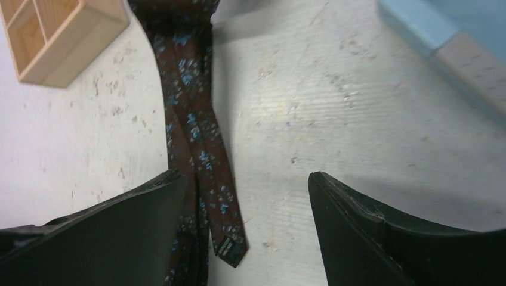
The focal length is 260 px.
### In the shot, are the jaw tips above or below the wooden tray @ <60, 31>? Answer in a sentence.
The jaw tips appear below the wooden tray @ <60, 31> in the shot.

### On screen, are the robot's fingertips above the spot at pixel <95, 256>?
Yes.

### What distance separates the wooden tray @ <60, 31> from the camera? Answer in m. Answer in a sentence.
It's 0.282 meters away.

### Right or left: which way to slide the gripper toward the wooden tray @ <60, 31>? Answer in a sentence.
It's left for the wooden tray @ <60, 31>.

